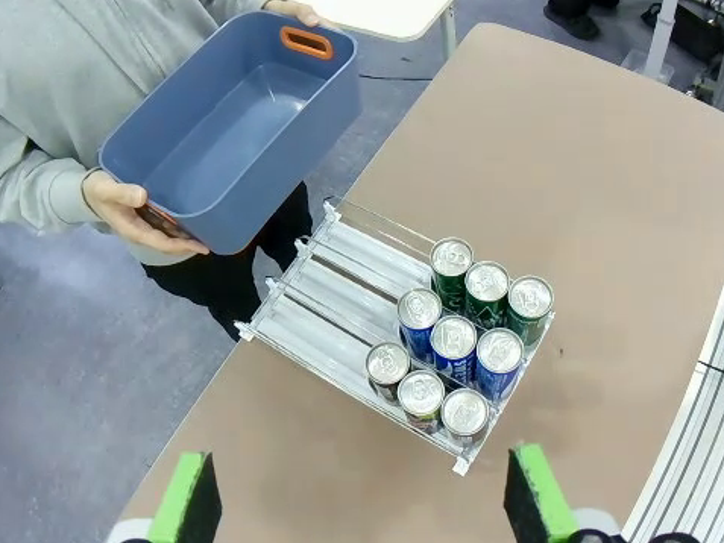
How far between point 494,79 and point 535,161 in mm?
197

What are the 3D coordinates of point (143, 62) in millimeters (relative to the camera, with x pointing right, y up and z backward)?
(-272, 262, -611)

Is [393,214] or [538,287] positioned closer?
[538,287]

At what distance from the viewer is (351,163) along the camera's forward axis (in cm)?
206.8

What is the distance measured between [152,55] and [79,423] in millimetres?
1573

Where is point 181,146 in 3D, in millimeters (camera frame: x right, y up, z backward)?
(-227, 159, -653)

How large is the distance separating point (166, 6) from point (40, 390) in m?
1.751

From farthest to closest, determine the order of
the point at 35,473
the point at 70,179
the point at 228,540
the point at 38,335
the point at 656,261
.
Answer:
the point at 38,335, the point at 35,473, the point at 656,261, the point at 228,540, the point at 70,179

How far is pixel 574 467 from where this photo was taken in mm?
630

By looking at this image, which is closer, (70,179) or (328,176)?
(70,179)

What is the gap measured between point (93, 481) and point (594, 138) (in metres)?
1.791

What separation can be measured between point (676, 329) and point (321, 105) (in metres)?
0.563

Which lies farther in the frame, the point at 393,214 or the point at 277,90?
the point at 393,214

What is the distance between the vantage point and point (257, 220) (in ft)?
1.896

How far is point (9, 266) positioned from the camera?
6.990ft

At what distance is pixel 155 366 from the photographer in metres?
1.782

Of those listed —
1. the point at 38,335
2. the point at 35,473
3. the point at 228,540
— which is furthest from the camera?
the point at 38,335

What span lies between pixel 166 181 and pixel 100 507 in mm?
1445

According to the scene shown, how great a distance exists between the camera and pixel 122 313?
190.5 centimetres

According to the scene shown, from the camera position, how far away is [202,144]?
663mm

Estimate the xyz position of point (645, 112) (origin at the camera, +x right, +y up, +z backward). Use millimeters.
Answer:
(498, 282, -846)

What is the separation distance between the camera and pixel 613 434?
2.095 feet

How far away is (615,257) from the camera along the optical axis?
74.4cm
